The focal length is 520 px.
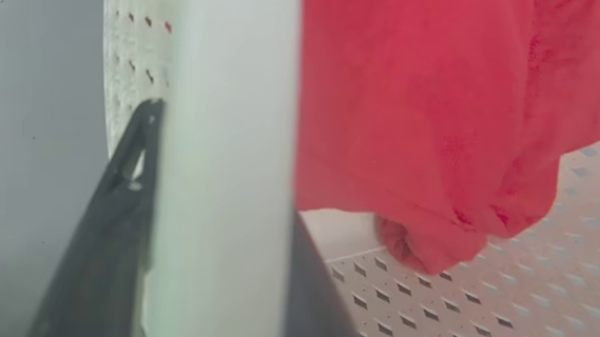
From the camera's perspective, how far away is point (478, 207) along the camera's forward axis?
254 mm

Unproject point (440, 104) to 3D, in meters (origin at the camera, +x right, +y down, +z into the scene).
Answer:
(0.056, -0.027, 0.223)

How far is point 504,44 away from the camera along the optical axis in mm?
212

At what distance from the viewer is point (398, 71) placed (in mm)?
211

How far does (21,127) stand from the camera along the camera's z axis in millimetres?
391

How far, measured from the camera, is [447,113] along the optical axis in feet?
0.739

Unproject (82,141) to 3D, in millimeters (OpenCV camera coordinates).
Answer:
(-183, -21, 419)

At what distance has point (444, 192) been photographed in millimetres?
240

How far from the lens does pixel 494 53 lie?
213mm

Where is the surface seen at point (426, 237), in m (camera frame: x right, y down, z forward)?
(0.057, 0.031, 0.263)

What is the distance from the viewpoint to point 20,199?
412 millimetres

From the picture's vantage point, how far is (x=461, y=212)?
25.2cm
